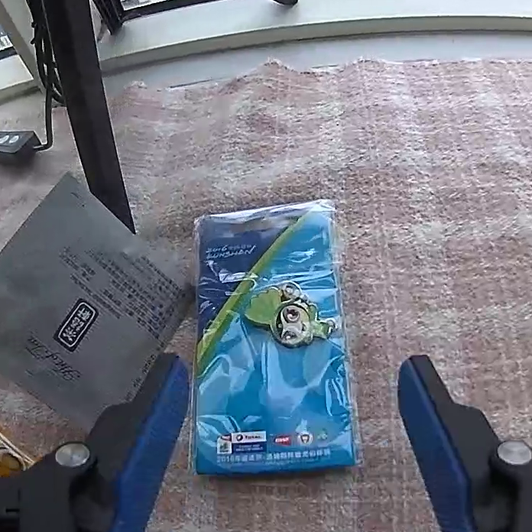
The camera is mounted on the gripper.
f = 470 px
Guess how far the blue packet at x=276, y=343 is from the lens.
It's roughly 16.7 centimeters from the lens.

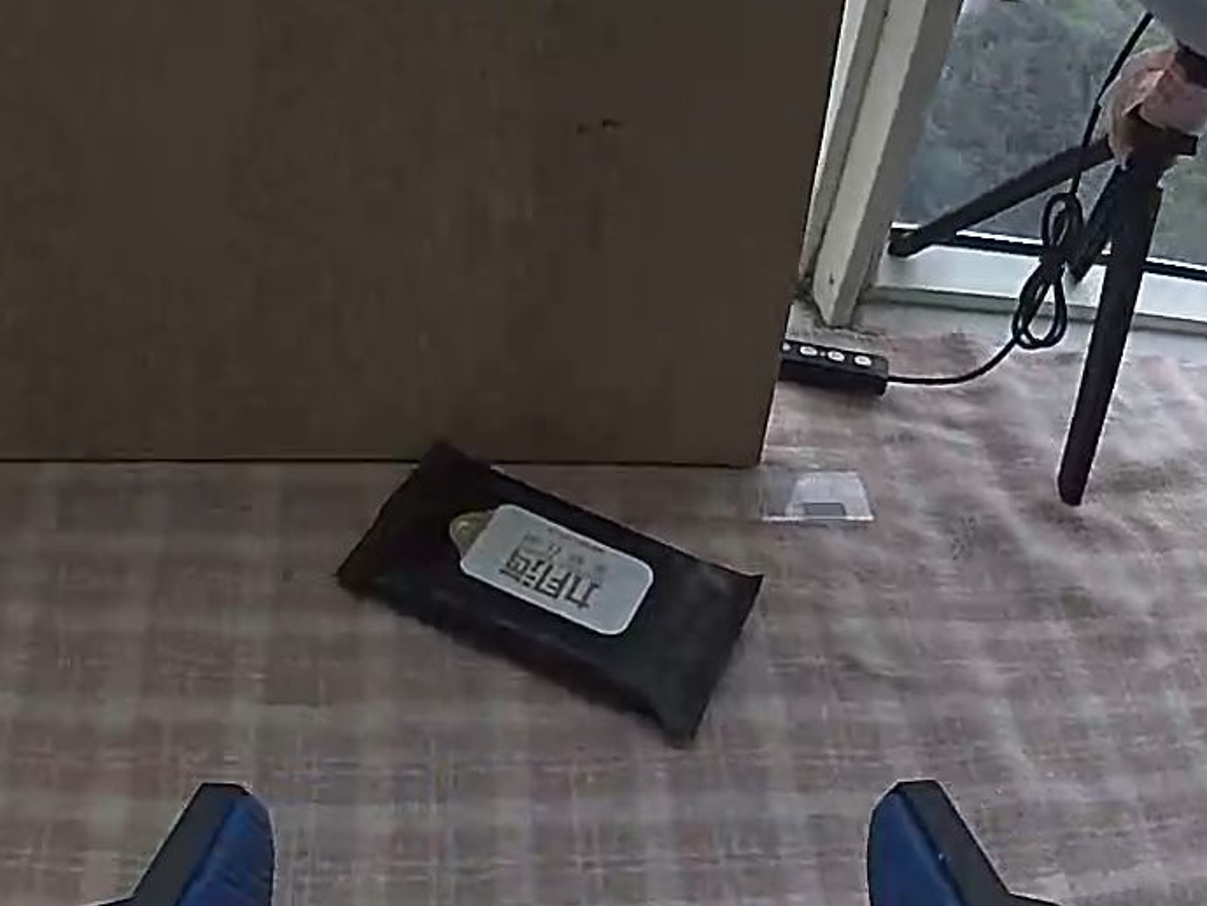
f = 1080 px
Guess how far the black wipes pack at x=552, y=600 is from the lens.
It's roughly 40.1 centimeters from the lens.

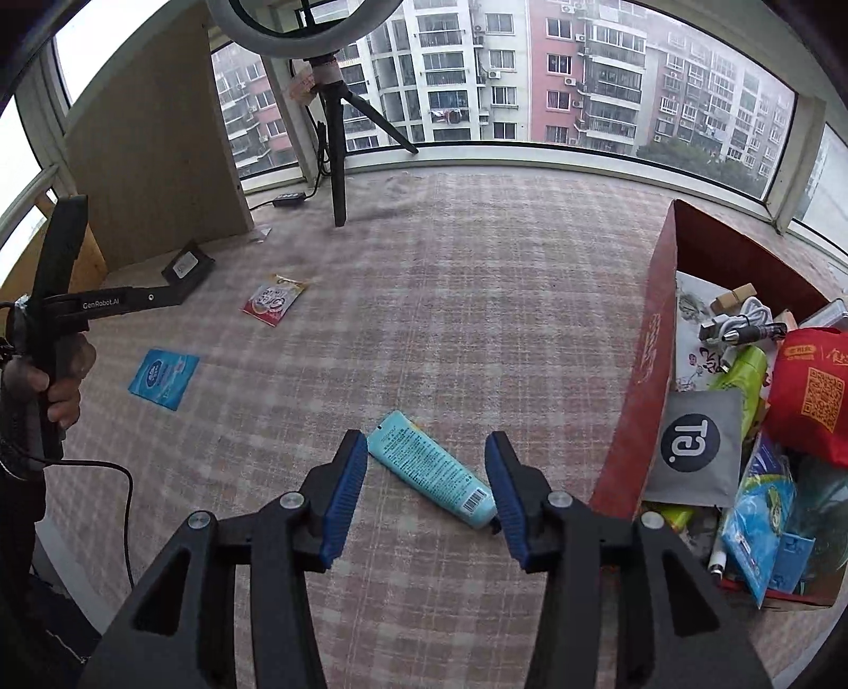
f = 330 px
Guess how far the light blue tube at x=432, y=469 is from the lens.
It's roughly 20.0 centimeters from the lens.

